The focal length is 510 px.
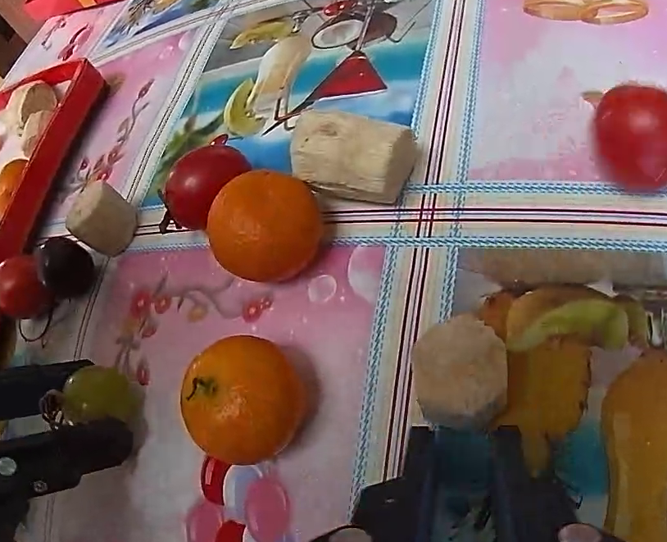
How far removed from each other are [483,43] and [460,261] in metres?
0.100

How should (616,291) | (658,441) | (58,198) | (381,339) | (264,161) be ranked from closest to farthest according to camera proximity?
(658,441)
(616,291)
(381,339)
(264,161)
(58,198)

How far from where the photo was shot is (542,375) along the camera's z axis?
0.123m

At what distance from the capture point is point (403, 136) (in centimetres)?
15.0

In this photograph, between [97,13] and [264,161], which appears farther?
[97,13]

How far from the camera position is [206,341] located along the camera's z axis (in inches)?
6.76

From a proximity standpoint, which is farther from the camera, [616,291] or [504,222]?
[504,222]

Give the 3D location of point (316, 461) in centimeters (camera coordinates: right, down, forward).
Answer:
(-0.6, 5.4, 13.8)

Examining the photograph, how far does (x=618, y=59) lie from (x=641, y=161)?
0.066m

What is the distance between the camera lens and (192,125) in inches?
9.11

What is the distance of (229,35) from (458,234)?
189 millimetres

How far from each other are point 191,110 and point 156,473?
0.167 metres

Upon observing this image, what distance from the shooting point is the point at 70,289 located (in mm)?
200

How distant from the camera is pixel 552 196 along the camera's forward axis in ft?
0.475

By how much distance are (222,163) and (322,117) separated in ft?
0.142

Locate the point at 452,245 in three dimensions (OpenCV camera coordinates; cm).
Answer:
(3.6, -0.8, 15.1)

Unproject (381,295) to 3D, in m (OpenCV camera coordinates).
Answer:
(0.015, 0.007, 0.152)

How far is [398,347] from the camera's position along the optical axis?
0.143 meters

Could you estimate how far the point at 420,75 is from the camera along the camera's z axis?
189 millimetres

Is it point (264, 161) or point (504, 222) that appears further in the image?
point (264, 161)

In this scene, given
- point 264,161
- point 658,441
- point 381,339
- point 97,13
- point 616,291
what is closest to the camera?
point 658,441

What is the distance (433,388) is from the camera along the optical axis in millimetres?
116

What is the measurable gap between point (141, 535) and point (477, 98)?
197mm
